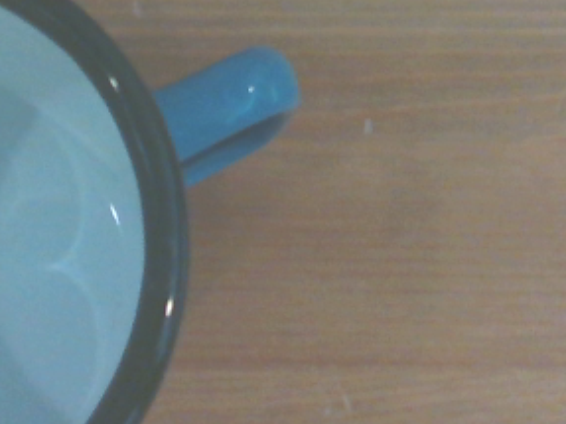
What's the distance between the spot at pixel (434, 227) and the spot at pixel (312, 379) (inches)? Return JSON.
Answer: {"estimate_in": 1.5}
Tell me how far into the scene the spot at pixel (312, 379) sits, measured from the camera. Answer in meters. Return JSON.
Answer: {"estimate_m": 0.240}
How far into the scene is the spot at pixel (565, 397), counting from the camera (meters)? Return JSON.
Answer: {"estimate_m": 0.244}
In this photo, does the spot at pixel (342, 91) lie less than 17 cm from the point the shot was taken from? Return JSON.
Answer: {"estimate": false}
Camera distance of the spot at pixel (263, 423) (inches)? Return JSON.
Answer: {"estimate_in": 9.4}
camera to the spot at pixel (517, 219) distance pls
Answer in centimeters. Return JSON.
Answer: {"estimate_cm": 24.7}
